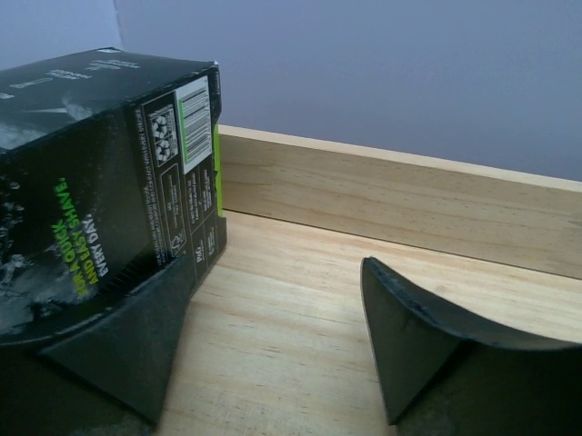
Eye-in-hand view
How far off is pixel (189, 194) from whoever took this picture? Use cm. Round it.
14 centimeters
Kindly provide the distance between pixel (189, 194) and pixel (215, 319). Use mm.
58 millimeters
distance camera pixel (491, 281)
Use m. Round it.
0.19 meters
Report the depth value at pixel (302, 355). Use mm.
148 millimeters
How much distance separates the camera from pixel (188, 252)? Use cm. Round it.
15 centimeters
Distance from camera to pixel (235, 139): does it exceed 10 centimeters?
yes
